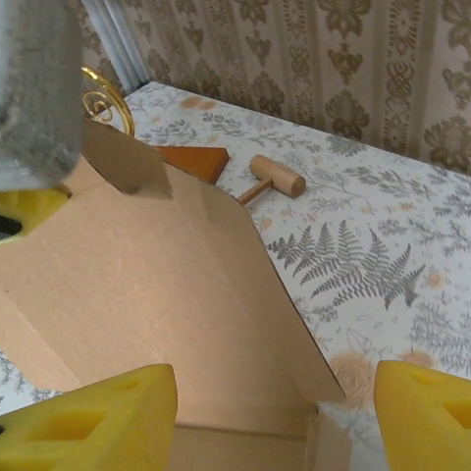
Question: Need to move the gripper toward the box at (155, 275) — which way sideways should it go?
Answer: left

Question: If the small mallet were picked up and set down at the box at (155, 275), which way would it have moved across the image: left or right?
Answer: left

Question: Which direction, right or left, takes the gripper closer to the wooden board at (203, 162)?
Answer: left

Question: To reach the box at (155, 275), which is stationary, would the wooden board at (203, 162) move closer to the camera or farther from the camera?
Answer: closer

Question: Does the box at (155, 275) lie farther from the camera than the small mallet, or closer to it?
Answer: closer

